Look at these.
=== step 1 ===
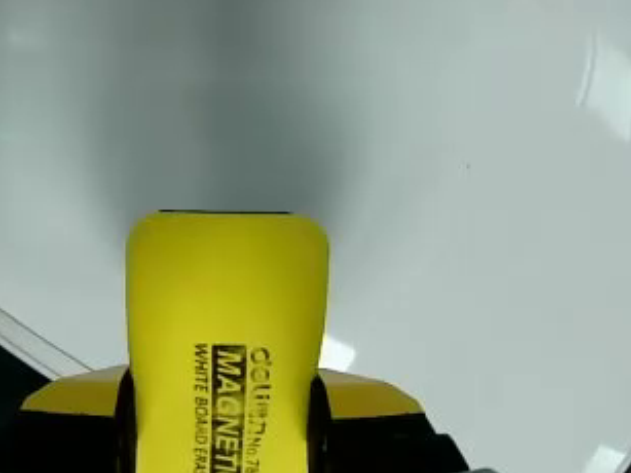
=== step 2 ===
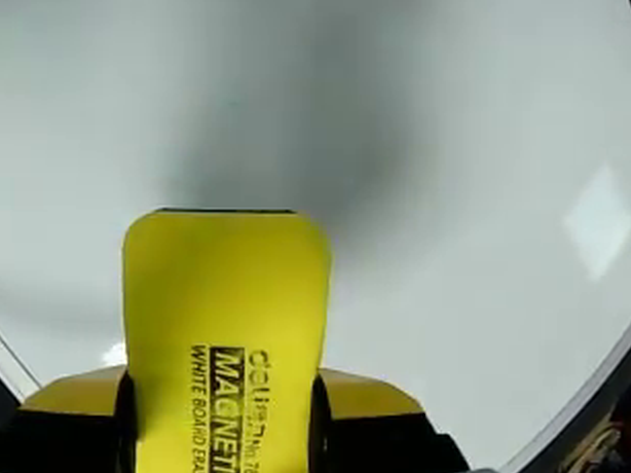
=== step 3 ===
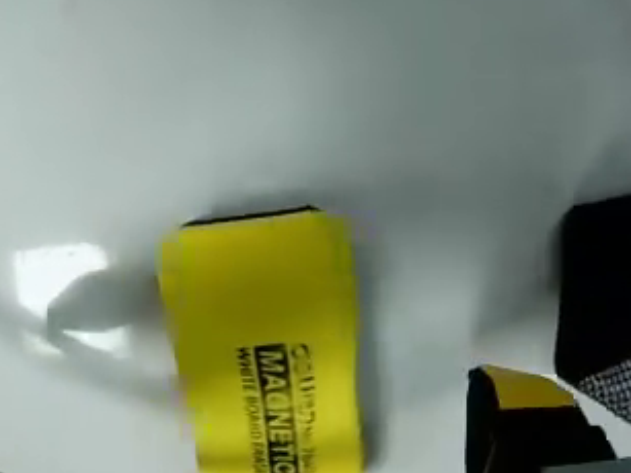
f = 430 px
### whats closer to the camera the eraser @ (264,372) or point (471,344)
the eraser @ (264,372)

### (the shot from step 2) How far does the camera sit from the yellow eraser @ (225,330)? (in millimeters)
about 101 mm

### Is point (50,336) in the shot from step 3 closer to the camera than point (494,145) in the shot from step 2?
yes

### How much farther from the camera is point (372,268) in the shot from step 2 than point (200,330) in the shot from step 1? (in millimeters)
107 mm

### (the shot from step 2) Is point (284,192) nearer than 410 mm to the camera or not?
yes

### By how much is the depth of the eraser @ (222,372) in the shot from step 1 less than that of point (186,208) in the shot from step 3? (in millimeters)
37 mm

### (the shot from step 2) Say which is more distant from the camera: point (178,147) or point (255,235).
point (178,147)

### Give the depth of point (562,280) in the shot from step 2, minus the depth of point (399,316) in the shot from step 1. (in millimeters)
33 mm

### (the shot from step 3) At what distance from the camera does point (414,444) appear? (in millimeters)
about 151 mm

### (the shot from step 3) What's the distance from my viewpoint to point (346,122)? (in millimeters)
about 132 mm

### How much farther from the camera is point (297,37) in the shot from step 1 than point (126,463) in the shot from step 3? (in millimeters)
29 mm

